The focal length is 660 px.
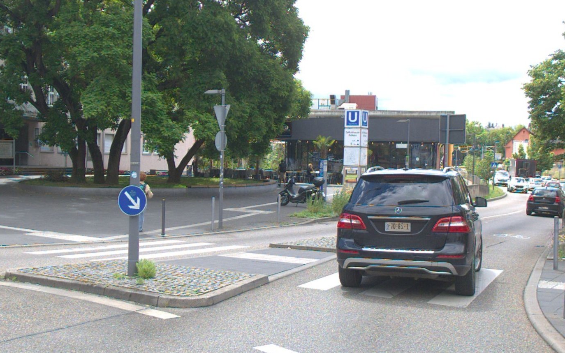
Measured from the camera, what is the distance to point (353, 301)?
28.9 ft

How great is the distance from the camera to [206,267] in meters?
11.7

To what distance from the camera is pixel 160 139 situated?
2648 cm

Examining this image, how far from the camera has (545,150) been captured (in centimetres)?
1716

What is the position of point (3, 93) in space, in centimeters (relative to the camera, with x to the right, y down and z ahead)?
(-1264, -362, 2959)

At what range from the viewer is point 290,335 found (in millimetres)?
6742

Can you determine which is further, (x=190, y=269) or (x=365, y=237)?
(x=190, y=269)

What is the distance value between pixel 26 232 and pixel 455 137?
105ft

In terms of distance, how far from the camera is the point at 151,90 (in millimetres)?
27052

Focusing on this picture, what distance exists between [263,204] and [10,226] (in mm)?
12598

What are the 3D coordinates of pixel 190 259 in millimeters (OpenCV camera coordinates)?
(-1805, 1550, 12955)

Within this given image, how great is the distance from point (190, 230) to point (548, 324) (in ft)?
42.8

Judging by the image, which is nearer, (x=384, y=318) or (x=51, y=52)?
(x=384, y=318)

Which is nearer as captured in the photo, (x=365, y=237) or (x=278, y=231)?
(x=365, y=237)

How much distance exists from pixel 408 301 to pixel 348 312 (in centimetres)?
125

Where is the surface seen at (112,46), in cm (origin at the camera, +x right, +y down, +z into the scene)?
(-621, -455, 2406)

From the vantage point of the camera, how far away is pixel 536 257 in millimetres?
15077

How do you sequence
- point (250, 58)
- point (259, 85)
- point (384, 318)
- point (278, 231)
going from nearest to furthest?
1. point (384, 318)
2. point (278, 231)
3. point (250, 58)
4. point (259, 85)

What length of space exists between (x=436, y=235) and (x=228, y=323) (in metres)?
2.99

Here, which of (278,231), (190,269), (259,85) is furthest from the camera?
(259,85)

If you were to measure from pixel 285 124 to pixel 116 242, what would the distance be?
2302 centimetres

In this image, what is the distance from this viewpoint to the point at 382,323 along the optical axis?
748 cm

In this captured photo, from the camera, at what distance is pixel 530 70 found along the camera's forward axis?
1708cm
